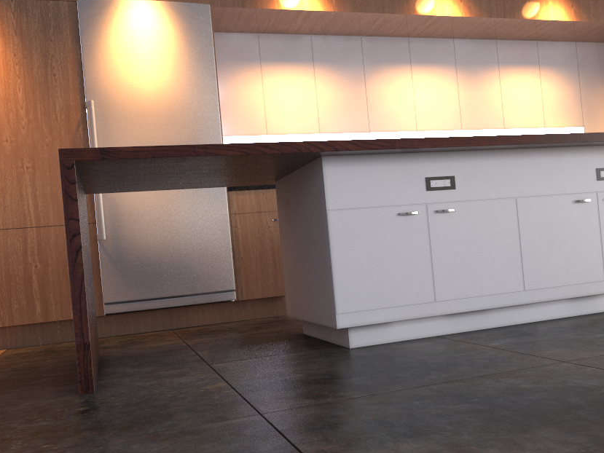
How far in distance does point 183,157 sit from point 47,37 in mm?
2615

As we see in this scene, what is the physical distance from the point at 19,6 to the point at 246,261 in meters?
2.40

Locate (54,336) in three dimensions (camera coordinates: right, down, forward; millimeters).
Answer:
(-1753, 785, 4650)

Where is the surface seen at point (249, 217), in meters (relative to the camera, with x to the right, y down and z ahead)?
(-0.41, -0.07, 5.05)

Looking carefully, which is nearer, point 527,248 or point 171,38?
point 527,248

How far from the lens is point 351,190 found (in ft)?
9.95

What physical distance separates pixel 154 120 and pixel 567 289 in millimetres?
3100

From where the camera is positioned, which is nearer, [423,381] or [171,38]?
[423,381]

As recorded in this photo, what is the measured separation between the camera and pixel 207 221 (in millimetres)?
4894

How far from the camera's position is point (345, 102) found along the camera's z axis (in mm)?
5922

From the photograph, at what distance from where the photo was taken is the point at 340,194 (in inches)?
119

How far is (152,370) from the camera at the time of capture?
9.72 ft

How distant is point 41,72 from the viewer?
15.4 feet

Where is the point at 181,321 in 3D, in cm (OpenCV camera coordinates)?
(-91, 72, 490)

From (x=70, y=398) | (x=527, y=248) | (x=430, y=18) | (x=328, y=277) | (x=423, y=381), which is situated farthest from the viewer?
(x=430, y=18)

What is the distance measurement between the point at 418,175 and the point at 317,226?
553 millimetres

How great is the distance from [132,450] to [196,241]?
3242 mm

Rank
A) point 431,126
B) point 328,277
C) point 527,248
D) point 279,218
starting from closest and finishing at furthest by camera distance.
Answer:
point 328,277
point 527,248
point 279,218
point 431,126

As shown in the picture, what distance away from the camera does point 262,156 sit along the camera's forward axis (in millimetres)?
2879

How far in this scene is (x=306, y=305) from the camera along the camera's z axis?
342cm

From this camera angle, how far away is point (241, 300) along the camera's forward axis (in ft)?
16.5

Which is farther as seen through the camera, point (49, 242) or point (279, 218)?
point (49, 242)

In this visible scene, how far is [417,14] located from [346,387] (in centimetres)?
424
